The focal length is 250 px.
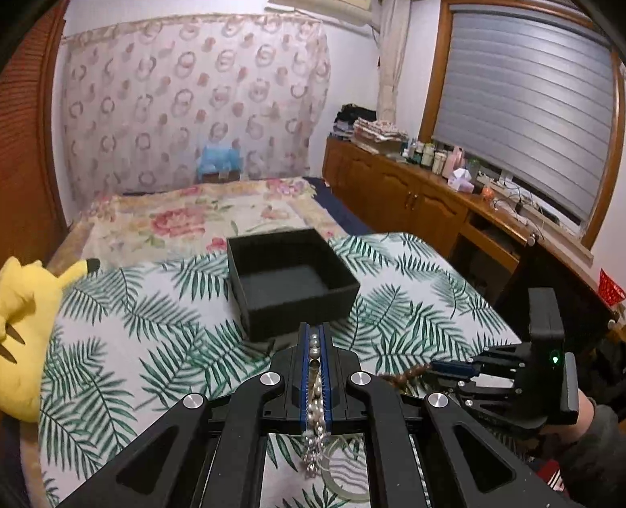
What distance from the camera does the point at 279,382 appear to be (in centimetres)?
7.1

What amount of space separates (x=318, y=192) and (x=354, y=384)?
1438 mm

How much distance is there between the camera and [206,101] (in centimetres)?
155.9

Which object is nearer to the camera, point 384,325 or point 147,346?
point 147,346

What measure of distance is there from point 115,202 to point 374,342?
55.70 inches

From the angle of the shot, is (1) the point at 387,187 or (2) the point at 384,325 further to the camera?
(1) the point at 387,187

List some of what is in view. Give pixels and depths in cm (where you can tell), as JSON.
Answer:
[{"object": "yellow plush toy", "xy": [20, 332]}, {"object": "pearl necklace", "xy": [314, 413]}, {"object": "pale translucent bangle", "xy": [347, 473]}, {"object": "palm-leaf tablecloth", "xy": [161, 336], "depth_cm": 23.3}, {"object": "open black box", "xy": [291, 284], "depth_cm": 33.8}]

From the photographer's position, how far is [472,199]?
3.831 ft

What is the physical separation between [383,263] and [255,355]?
269mm

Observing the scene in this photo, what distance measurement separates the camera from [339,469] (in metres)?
0.153

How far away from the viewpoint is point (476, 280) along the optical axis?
1433mm

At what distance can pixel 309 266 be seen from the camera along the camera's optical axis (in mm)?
370

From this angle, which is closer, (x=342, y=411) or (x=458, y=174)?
(x=342, y=411)

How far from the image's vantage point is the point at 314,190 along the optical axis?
145.7 centimetres

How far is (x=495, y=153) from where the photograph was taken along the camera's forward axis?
1256mm

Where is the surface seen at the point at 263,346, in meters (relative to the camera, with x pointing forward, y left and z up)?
(0.252, 0.053, -0.100)

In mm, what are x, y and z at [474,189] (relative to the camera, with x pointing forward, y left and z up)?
(1312, -1030, 427)

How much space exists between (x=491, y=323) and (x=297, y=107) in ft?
6.949
